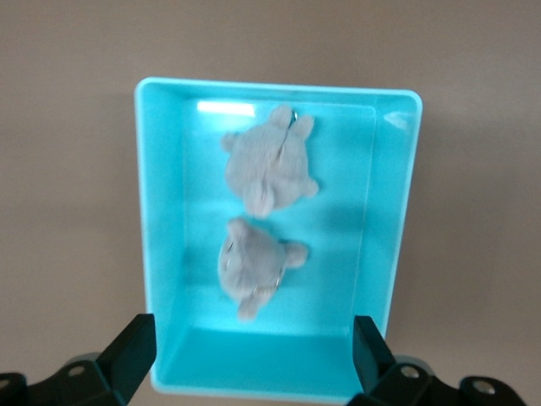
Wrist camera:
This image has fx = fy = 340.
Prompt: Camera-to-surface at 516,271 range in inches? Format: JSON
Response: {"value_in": 16.1}

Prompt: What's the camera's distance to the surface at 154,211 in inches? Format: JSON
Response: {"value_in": 13.0}

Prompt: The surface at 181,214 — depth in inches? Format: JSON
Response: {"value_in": 15.8}

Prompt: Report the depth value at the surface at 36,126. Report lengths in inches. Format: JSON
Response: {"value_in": 15.3}

